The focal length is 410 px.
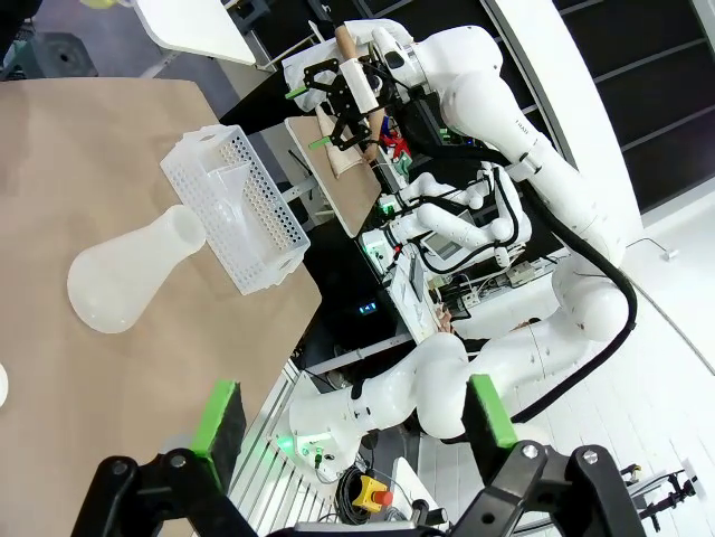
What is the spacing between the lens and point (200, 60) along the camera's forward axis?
2.731 meters

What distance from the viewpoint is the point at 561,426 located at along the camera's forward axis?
2487 mm

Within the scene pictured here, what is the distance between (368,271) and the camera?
197.0 centimetres

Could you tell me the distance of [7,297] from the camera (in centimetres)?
28.7

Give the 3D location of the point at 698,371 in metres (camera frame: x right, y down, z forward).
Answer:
(2.412, 0.681, 2.055)

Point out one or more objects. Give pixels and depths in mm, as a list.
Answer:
- translucent conical flask (117, 280): 354 mm

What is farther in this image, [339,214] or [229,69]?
[229,69]

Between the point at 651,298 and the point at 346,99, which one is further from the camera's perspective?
the point at 651,298

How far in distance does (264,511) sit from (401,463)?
0.585m

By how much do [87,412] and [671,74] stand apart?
17.921 ft

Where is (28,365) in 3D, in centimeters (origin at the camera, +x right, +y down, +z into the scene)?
(-31.1, 8.5, 28.6)

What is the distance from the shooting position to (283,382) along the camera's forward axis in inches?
34.56

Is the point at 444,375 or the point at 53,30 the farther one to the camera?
the point at 53,30

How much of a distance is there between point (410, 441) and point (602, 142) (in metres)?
3.602

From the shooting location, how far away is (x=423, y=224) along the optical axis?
1780 mm

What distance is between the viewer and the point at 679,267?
9.839 feet

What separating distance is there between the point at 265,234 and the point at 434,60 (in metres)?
0.476

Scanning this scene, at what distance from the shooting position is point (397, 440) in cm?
300.6
